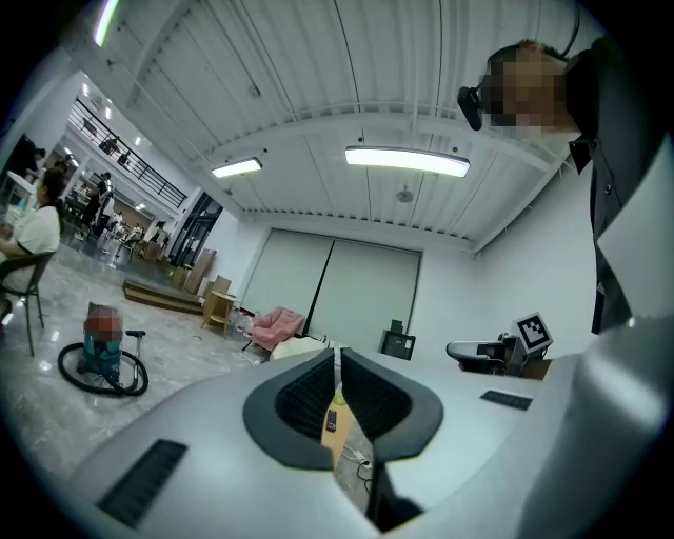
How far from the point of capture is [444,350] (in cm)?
200.7

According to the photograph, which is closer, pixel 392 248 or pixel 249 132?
pixel 249 132

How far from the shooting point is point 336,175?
2086 mm

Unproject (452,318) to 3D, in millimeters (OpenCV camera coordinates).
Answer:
(1867, 746, 2142)

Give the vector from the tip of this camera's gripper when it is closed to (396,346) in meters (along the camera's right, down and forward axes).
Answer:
(0.767, 0.891, 1.704)

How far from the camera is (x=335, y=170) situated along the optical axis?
6.560 feet

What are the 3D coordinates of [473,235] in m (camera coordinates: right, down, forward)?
(2.420, -0.634, 2.231)

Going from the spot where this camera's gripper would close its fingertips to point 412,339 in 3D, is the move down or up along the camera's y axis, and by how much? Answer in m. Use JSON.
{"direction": "down", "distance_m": 0.799}

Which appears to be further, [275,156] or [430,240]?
[430,240]

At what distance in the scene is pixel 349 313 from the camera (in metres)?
2.750

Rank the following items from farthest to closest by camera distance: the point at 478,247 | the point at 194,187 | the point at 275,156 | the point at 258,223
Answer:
the point at 194,187
the point at 258,223
the point at 478,247
the point at 275,156

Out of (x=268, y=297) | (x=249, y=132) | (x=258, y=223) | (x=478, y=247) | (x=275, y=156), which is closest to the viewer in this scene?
(x=249, y=132)

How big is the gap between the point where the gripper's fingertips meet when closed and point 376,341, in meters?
2.692

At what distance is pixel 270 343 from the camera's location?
2.164 metres

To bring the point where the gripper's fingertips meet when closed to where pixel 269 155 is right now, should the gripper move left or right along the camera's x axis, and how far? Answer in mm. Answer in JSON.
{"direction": "left", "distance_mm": 976}

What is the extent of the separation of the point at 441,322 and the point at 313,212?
10.268ft

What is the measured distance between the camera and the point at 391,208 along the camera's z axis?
2430 millimetres

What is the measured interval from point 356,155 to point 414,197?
1.173 meters

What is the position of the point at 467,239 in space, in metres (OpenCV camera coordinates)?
(2.416, -0.586, 2.392)

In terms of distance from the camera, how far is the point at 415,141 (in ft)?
4.166

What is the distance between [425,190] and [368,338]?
241.3cm

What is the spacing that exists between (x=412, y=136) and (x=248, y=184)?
9.832 ft

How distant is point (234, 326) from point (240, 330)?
0.183 metres

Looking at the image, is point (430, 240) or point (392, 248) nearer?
point (430, 240)

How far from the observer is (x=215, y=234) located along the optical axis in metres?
4.085

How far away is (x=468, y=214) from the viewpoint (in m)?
1.879

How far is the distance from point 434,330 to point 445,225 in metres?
1.727
